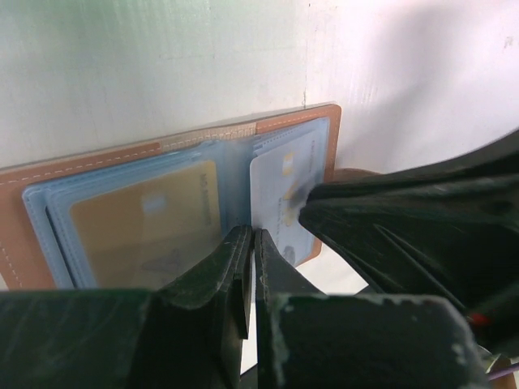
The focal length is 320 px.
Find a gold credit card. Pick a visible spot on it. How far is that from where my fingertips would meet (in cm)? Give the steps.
Where the fingertips would meet: pixel (253, 232), depth ≈ 15.0 cm
Gold credit card: pixel (144, 231), depth ≈ 12.6 cm
Ahead = object depth − fingertip depth = 12.6 − 15.0 = -2.4 cm
Right of the fingertips ≈ -4.2 cm
Down from the fingertips ≈ -0.3 cm
Distance = √(ahead² + right² + down²) = √((-2.4)² + (-4.2)² + (-0.3)²) = 4.8 cm
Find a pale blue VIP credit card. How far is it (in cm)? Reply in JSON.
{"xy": [285, 172], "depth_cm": 16.0}
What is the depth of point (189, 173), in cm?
12.7
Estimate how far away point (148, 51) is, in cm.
10.6
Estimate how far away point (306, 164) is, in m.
0.169
